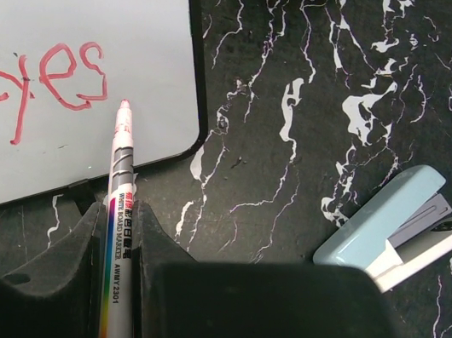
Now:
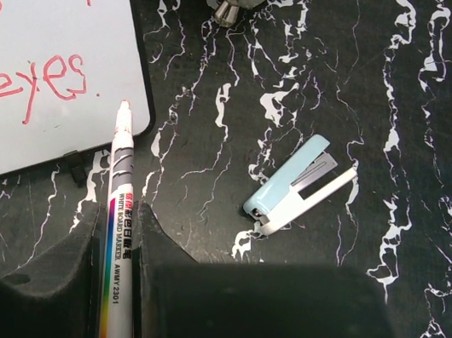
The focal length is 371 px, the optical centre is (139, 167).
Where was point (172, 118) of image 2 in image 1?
[221, 126]
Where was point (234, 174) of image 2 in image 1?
[302, 210]
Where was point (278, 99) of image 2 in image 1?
[367, 105]
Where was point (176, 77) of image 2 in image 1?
[228, 66]
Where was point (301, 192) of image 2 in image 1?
[398, 248]
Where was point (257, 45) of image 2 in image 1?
[342, 24]
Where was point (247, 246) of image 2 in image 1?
hidden
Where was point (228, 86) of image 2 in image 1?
[299, 82]
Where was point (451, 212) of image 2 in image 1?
out of view
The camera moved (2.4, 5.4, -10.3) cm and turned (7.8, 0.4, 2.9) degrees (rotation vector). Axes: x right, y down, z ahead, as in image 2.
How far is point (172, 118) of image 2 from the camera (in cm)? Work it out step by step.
Same point in image 1: (221, 126)
Lens distortion: small
With the camera's turn undone = (221, 126) rotated by (-7.8, -0.4, -2.9) degrees = (217, 173)
Parallax in y = 173 - 118 = 55 px
Pixels from centre = 173 - 167 = 6 px
Depth = (focal length · move down - pixels from centre · move ahead) / parallax = (371 · 5.4 - 6 · (-10.3)) / 55 = (2003.4 - (-61.8)) / 55 = 2065.2 / 55 = 37.5 cm
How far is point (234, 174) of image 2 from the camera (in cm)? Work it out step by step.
Same point in image 1: (302, 210)
Lens distortion: small
With the camera's turn undone = (302, 210) rotated by (-7.8, -0.4, -2.9) degrees = (306, 254)
Parallax in y = 254 - 174 = 80 px
Pixels from centre = 254 - 167 = 87 px
Depth = (focal length · move down - pixels from centre · move ahead) / parallax = (371 · 5.4 - 87 · (-10.3)) / 80 = (2003.4 - (-896.1)) / 80 = 2899.5 / 80 = 36.2 cm
